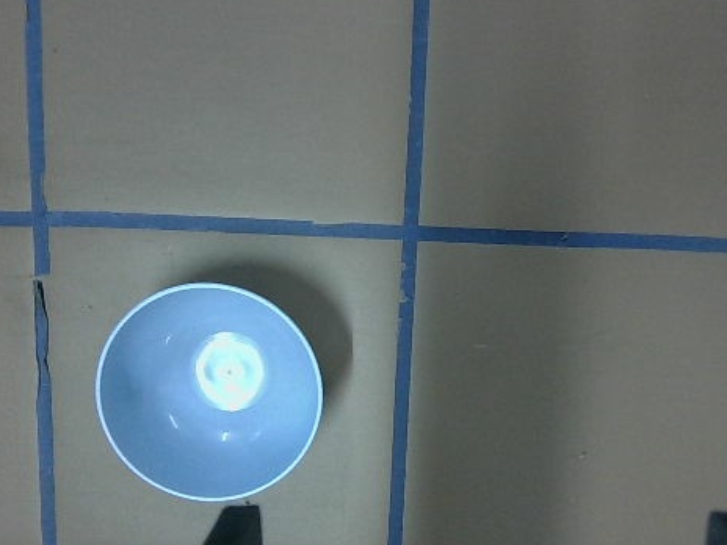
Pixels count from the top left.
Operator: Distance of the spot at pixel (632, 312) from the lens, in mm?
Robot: Maybe 477 mm.
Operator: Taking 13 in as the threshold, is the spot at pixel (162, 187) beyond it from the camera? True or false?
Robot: True
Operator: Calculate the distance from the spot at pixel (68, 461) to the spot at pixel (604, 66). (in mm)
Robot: approx 442 mm
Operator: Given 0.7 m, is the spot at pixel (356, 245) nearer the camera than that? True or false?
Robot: True
